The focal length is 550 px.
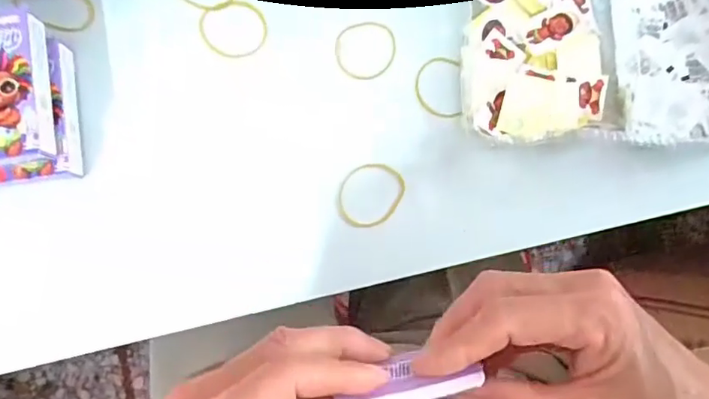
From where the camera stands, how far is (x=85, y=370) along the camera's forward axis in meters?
0.98

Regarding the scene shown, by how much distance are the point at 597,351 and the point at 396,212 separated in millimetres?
182

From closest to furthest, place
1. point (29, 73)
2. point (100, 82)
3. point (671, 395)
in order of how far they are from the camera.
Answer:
point (671, 395) < point (29, 73) < point (100, 82)

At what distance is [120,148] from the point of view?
37.3cm

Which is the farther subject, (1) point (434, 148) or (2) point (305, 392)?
(1) point (434, 148)

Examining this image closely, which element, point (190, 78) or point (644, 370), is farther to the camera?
point (190, 78)

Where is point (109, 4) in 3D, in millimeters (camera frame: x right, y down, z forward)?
(-167, -133, 374)

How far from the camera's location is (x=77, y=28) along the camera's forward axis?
0.37 meters

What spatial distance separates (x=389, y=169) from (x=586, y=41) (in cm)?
15.8

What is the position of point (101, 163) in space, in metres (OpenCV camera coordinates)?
(-0.172, -0.025, 0.371)

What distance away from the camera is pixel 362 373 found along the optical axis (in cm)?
22.7

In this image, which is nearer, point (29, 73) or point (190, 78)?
point (29, 73)

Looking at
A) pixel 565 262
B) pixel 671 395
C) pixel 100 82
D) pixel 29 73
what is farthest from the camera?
pixel 565 262

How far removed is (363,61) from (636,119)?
0.19 m

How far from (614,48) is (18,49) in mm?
386

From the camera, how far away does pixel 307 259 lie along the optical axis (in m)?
0.38

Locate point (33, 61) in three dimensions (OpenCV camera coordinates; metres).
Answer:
(-0.192, -0.082, 0.327)

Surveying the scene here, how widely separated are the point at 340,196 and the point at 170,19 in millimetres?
168

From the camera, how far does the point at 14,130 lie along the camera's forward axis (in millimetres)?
318

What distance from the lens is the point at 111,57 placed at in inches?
14.72

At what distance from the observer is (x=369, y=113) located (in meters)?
0.39

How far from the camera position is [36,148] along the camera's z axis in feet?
1.05

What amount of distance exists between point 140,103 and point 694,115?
1.249ft
